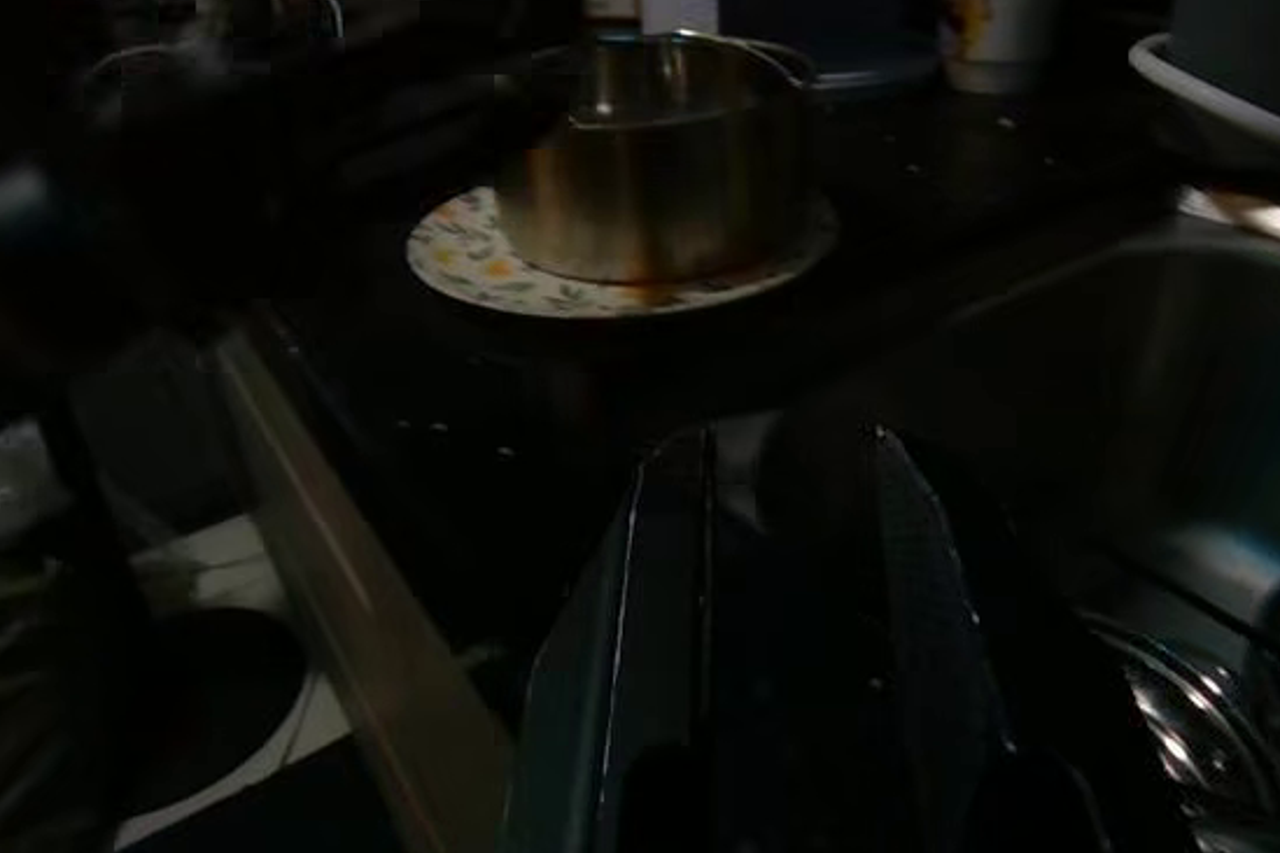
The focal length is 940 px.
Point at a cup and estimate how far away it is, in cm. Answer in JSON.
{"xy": [1001, 3], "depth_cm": 63.6}
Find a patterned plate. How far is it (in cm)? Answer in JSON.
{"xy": [462, 252], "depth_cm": 42.1}
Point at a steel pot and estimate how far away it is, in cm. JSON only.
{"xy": [667, 178], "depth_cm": 36.1}
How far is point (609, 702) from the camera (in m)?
0.068
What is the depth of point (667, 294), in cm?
36.9
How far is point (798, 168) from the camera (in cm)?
39.7
